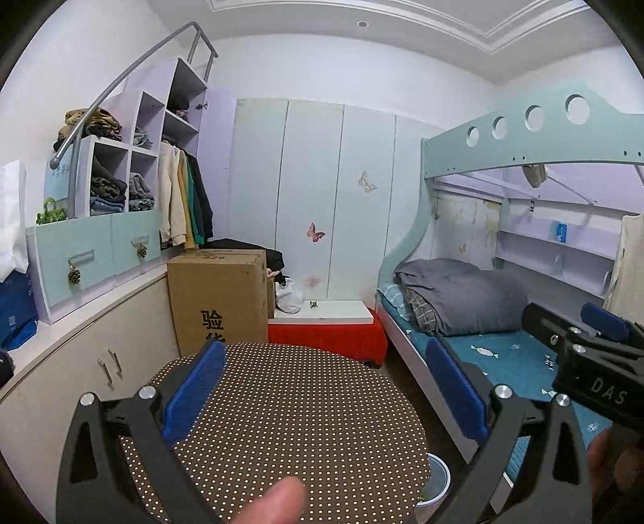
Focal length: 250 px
Operator: Camera distance of pixel x=446, y=230? In feet, please. Answer in a sentence.
Robot: Looking through the camera, pixel x=446, y=230 is about 5.9 feet away.
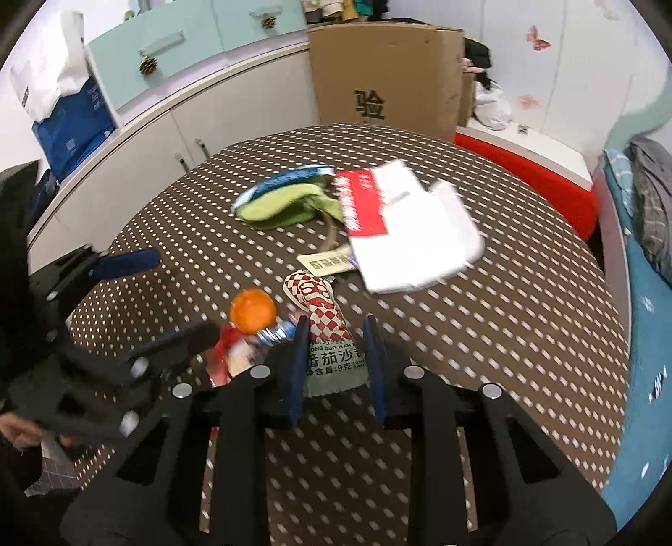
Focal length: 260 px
Operator: Camera distance of pixel x=420, y=280? In feet, please. Answer in a sentence.
Robot: Looking through the camera, pixel x=420, y=280 is about 0.5 feet away.
